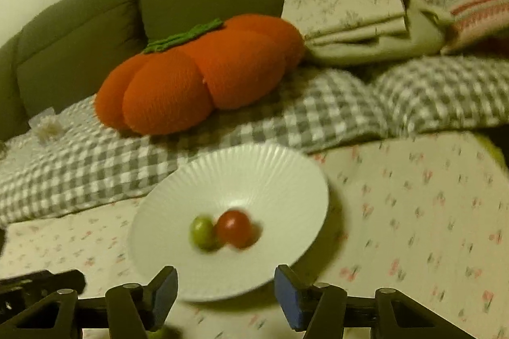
- Looking at this image, is the small green fruit at <204, 233> narrow enough for a gripper whose fingers open to 1.3 centimeters? Write 1 for yes and 0 for no.
- 0
- Relative to the small green fruit at <204, 233>, where is the white ribbed plate at <267, 171> along the camera's left/right, up/down and forward/back axes? Give it in centimetres.
- right by 6.8 centimeters, up by 6.5 centimeters and forward by 3.9 centimeters
- Is the small green fruit at <204, 233> down or up from the orange pumpkin cushion at <194, 74>, going by the image?
- down
